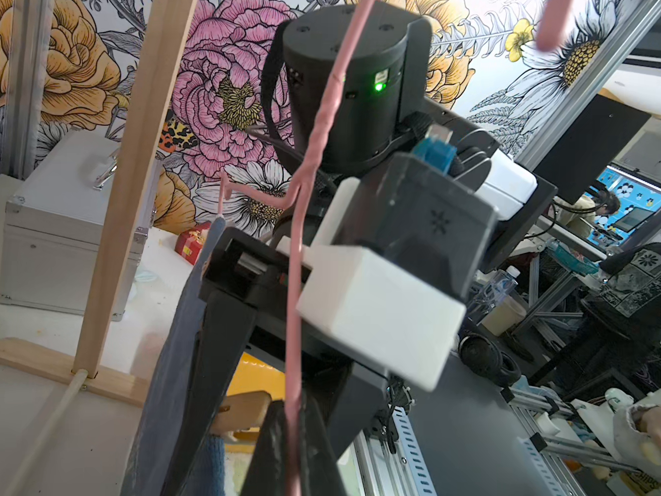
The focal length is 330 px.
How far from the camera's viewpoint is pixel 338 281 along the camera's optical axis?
8.2 centimetres

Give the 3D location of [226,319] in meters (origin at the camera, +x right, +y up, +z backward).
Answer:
(-0.044, -0.027, -0.135)

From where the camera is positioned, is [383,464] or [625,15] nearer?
[383,464]

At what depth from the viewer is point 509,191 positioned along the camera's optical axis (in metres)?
0.38

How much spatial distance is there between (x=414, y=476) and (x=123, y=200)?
0.60 metres

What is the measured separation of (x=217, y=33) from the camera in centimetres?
58.8

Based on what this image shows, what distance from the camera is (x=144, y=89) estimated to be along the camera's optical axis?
251 millimetres

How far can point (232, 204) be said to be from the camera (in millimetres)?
773

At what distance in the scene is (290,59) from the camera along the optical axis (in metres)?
0.15

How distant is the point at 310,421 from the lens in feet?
0.26

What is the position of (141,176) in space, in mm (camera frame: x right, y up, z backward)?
(-173, 61, -285)

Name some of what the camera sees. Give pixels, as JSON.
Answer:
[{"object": "wooden clothespin", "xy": [242, 410]}]

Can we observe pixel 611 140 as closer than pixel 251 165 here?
No

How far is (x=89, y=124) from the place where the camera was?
0.62 m

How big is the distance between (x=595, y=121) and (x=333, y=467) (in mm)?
1056

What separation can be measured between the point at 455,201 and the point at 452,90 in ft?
2.49

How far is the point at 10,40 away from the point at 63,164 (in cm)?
26.9
